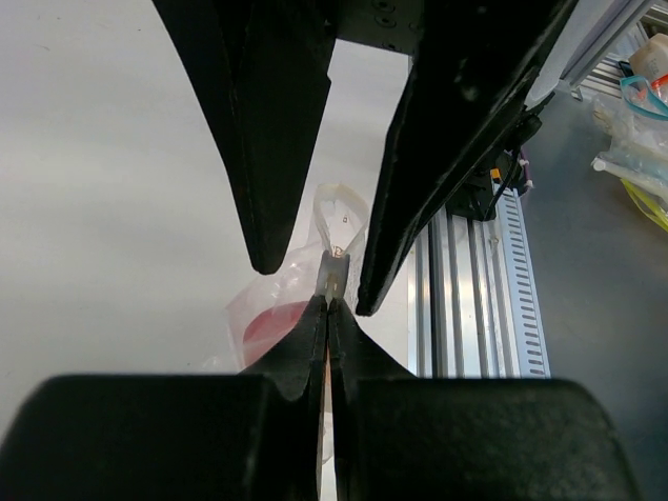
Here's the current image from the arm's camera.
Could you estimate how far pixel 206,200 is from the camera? Roughly 45.6 cm from the viewpoint.
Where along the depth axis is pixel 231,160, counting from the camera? It's roughly 10.4 cm from the lens.
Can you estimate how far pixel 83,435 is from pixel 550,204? Somewhere around 66.7 cm.
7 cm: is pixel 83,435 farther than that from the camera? no
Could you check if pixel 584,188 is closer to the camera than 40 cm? no
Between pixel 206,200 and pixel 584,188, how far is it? 56.8 cm
